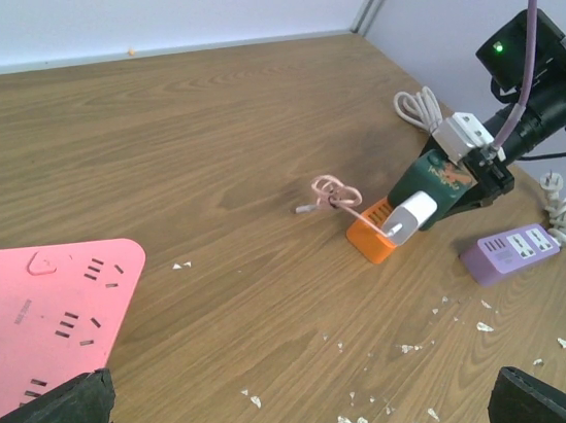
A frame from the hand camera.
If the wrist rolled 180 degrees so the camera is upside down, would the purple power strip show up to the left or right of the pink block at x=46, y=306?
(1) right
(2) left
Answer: (2) left
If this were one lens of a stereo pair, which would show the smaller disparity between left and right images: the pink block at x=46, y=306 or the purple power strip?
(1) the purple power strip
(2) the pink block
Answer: (1) the purple power strip
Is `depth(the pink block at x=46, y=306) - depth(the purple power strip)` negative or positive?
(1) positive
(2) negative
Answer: (2) negative
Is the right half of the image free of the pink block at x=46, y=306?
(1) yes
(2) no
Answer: (1) yes
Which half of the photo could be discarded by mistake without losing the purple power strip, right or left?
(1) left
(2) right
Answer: (1) left
